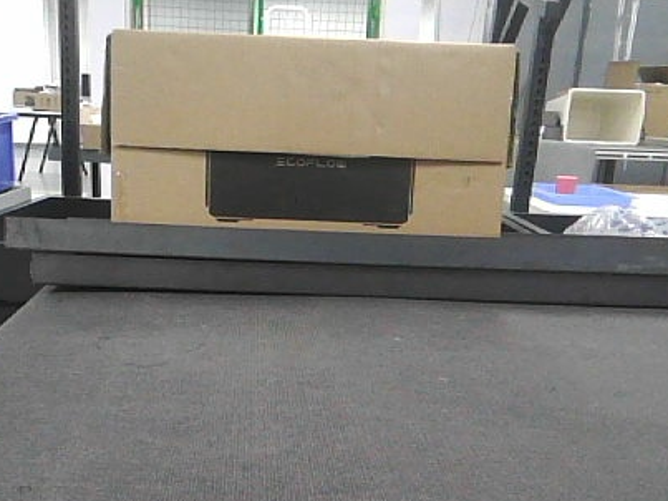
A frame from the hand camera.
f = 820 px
In terms of distance to the camera, which is greater: the plastic bag or the cardboard box near 244,131? Answer in a sentence.
Answer:
My answer is the plastic bag.
How long is the cardboard box near 244,131, measured along its longest visible side? Tell me briefly.
Answer:
Roughly 1.5 ft.
will need to grip the cardboard box near 244,131, how wide is it
Tell me briefly.
Answer:
Approximately 0.7 ft.
